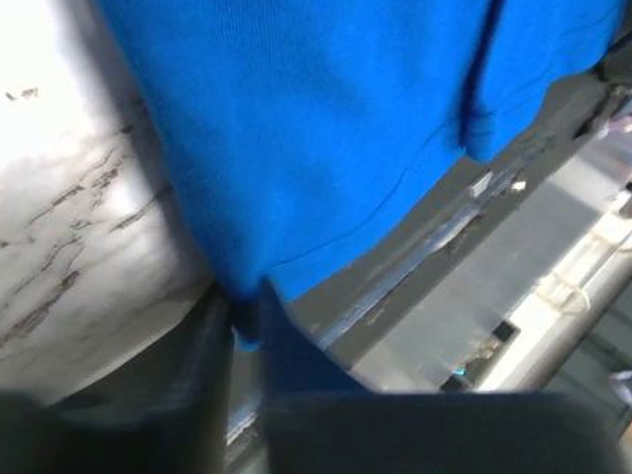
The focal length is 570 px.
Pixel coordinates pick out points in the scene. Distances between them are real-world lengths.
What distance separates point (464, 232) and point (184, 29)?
24.0cm

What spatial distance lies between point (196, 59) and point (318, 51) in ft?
0.095

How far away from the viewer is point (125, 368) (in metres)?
0.086

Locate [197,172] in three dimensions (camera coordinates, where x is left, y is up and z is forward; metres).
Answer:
(0.022, 0.012, 0.101)

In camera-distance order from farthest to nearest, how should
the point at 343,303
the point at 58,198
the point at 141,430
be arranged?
the point at 343,303
the point at 58,198
the point at 141,430

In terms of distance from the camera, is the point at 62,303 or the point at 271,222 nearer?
the point at 62,303

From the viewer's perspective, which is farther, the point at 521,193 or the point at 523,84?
the point at 521,193

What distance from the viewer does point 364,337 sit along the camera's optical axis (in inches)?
11.49

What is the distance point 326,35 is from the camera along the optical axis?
0.104m

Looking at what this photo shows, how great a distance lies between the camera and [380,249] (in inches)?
9.08

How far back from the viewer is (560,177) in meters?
0.426

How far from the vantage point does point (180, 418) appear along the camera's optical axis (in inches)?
2.41

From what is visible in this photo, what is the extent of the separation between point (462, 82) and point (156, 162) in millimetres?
101

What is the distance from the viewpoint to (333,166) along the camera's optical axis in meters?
0.139

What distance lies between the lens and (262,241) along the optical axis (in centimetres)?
13.0

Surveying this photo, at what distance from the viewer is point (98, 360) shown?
12.7cm

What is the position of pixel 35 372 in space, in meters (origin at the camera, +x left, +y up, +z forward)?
(0.058, -0.028, 0.112)

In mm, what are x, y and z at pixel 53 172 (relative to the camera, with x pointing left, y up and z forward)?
(41, 10, 85)

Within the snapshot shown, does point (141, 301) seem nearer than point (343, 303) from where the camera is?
Yes

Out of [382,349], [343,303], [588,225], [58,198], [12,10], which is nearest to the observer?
[12,10]

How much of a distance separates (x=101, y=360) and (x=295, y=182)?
0.062 metres

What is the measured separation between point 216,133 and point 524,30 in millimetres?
109

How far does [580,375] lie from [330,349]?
90.33 inches
